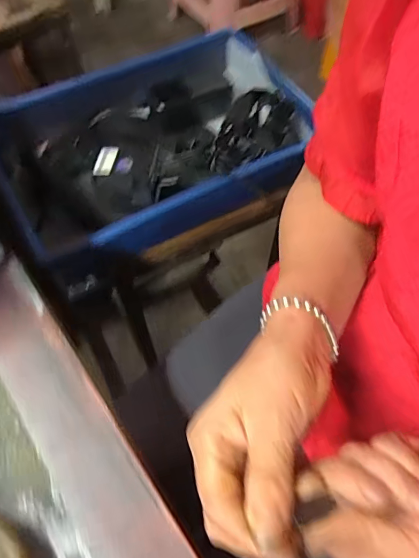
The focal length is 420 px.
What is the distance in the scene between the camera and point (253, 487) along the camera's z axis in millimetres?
191

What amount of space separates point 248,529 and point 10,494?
0.513 feet

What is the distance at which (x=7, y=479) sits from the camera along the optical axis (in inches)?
10.10

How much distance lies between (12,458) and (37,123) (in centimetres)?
49.4

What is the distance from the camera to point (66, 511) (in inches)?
9.59

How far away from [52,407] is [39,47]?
3.758 ft

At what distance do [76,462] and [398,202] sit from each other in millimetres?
243

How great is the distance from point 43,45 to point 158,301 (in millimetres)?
728

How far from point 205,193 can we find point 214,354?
0.198 meters

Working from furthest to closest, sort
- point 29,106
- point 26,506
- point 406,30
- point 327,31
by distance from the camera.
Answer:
1. point 327,31
2. point 29,106
3. point 26,506
4. point 406,30

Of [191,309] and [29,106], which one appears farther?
[191,309]

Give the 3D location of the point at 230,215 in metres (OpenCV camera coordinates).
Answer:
(0.030, -0.086, 0.594)

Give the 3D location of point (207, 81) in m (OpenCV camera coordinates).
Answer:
(-0.002, -0.295, 0.665)

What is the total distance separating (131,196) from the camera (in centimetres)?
55.9

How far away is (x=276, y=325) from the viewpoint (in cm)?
25.5

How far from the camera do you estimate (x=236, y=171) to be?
0.550 m

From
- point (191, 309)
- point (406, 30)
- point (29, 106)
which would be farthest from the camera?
point (191, 309)

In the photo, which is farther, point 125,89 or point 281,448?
point 125,89

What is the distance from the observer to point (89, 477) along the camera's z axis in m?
0.251

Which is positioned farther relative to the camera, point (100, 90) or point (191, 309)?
point (191, 309)

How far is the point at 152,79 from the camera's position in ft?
2.063

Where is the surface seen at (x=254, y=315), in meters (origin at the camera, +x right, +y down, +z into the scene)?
(0.051, 0.043, 0.466)

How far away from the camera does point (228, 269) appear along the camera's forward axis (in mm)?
1035
